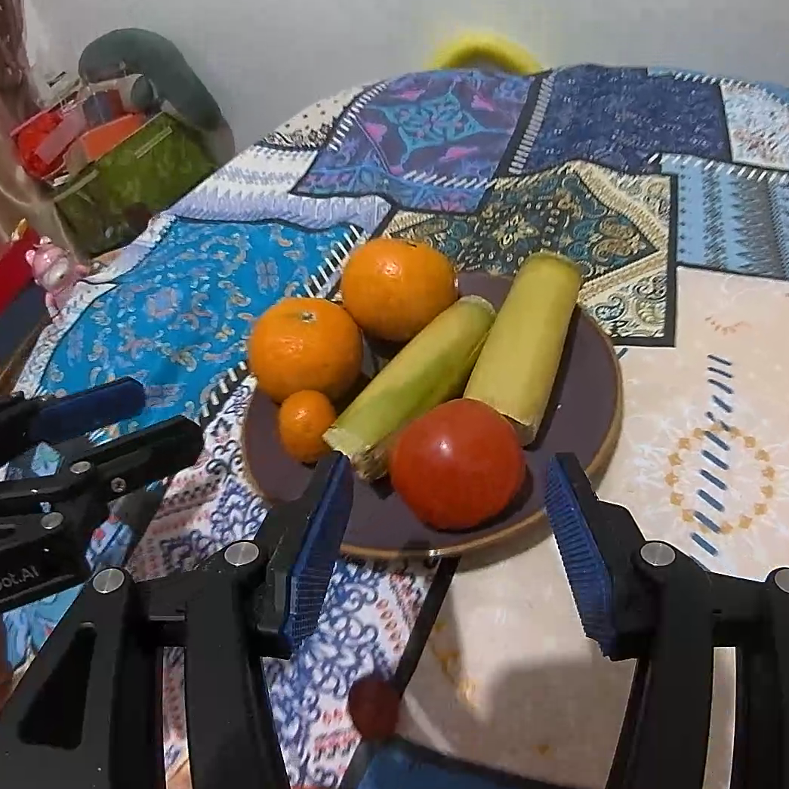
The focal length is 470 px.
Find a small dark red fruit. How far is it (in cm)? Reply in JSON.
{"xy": [377, 705], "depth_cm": 13.4}
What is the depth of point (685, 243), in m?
0.29
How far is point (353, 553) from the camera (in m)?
0.17
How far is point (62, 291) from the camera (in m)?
0.72
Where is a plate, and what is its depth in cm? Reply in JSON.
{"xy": [599, 373], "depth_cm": 21.7}
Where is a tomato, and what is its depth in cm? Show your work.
Pixel: (457, 463)
Edge pixels: (405, 504), (515, 428)
Apparent size = sqrt((515 - 405)^2 + (504 - 428)^2) = 134 px
Real size: about 4.9 cm
Depth = focal length * real size / apparent size = 470 * 4.9 / 134 = 17.2 cm
